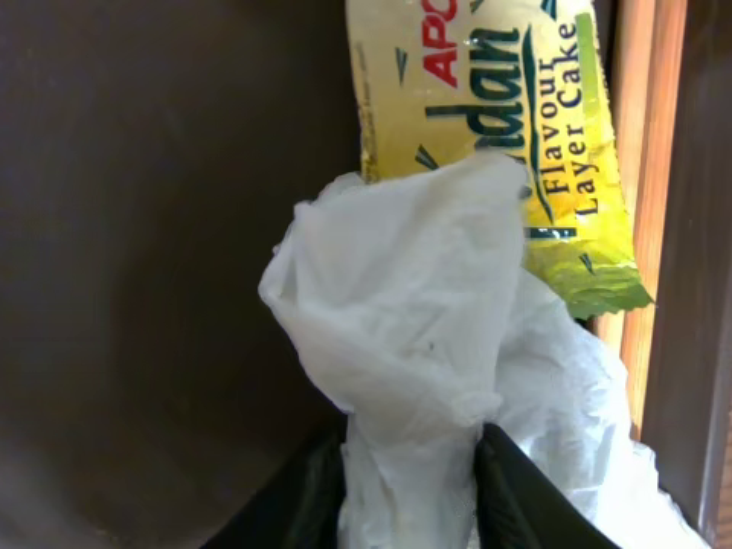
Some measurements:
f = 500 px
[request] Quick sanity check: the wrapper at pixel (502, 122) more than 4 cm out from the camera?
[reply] yes
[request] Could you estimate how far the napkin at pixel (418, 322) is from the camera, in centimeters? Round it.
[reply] That's 8 cm.
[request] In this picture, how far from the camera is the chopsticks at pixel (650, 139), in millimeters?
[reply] About 111 mm from the camera.
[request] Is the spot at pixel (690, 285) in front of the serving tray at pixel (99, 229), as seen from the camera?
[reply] no
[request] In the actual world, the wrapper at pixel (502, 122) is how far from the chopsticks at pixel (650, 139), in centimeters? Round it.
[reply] Around 5 cm, point to point.
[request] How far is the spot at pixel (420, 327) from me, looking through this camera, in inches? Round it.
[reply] 3 in.
